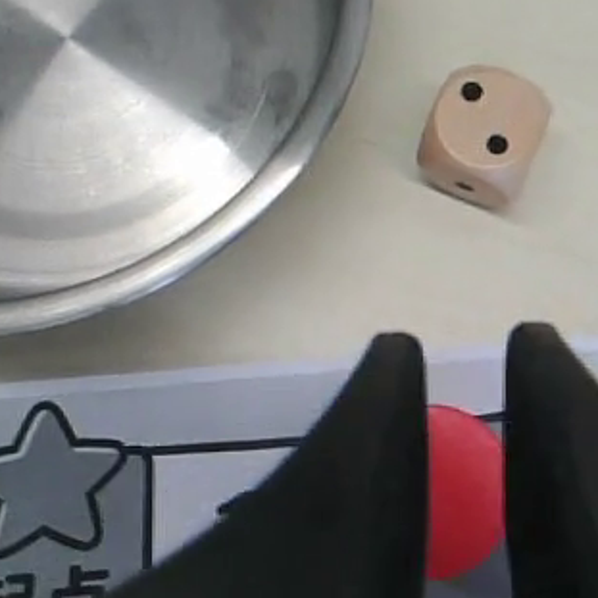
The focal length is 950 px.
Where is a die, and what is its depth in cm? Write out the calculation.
Location: (487, 127)
Edge pixels: (455, 196), (510, 71)
Size in pixels = √((510 − 455)² + (196 − 71)²) = 137 px
Real size ≈ 3.8 cm
Distance from the camera = focal length × real size / size in pixels = 950 × 3.8 / 137 = 26.4 cm
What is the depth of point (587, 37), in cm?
28.3
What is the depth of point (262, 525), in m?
0.072
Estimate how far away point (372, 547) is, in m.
0.068
